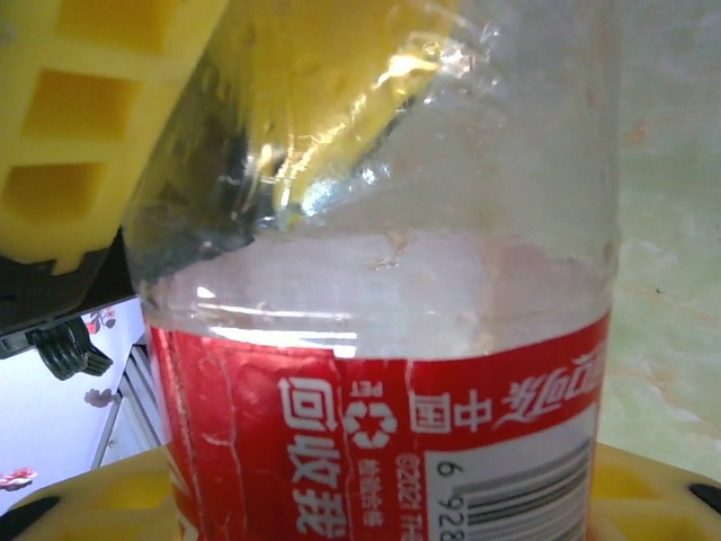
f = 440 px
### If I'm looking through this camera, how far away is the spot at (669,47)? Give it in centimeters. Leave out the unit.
21.6

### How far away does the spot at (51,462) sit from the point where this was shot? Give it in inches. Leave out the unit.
24.4

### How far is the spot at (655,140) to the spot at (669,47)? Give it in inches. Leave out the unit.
1.9

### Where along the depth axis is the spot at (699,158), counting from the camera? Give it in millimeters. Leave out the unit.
200

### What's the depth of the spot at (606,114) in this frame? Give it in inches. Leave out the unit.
8.9

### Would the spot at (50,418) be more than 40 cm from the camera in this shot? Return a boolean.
true

